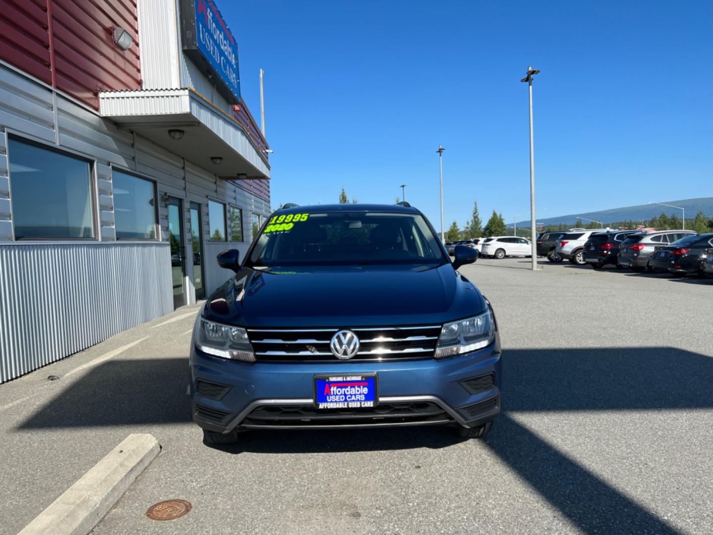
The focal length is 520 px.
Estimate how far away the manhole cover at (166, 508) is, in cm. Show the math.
Edge pixels: (146, 513), (192, 506)
Actual span ≈ 24.3 cm
Span in pixels = √((192 - 146)² + (513 - 506)²) = 47 px
Depth = focal length × actual span / span in pixels = 520 × 24.3 / 47 = 268.9 cm
